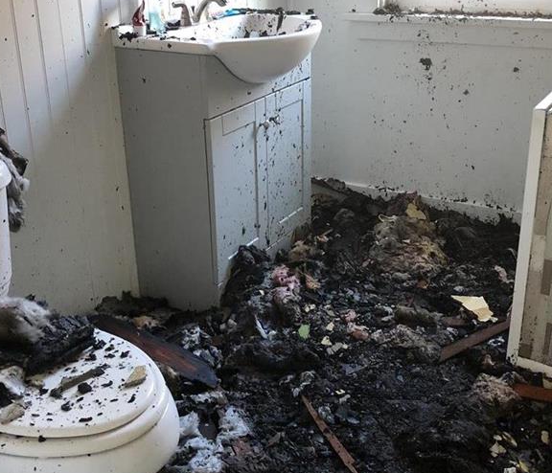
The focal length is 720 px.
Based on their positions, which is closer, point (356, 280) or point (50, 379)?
point (50, 379)

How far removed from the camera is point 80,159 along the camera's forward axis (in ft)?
7.55

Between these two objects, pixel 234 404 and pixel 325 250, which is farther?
pixel 325 250

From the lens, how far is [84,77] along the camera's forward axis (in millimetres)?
2258

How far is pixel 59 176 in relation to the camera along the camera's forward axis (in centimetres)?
223

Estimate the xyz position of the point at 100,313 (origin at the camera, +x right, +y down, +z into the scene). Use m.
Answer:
(-0.60, 0.26, 2.44)

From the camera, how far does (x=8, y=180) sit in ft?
5.39

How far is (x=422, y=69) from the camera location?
3.11 metres

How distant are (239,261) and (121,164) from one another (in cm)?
54

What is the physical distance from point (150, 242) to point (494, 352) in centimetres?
122

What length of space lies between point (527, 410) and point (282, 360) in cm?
73

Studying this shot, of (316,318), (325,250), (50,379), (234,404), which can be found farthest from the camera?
(325,250)

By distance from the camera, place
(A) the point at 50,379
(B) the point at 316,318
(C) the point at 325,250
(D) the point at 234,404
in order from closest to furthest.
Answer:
1. (A) the point at 50,379
2. (D) the point at 234,404
3. (B) the point at 316,318
4. (C) the point at 325,250

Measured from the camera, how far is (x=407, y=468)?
74.9 inches

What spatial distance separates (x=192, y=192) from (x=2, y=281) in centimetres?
86

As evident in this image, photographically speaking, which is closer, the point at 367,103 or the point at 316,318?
the point at 316,318

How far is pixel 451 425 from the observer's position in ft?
6.51

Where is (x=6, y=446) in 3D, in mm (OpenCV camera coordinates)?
(-534, 416, 1431)

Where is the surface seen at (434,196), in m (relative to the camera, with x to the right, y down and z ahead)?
(0.72, -0.18, 3.28)

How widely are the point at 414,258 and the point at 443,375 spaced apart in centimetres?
74

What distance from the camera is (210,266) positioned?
8.25ft

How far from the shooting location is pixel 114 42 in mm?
2337

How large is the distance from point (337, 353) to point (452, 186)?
1206mm
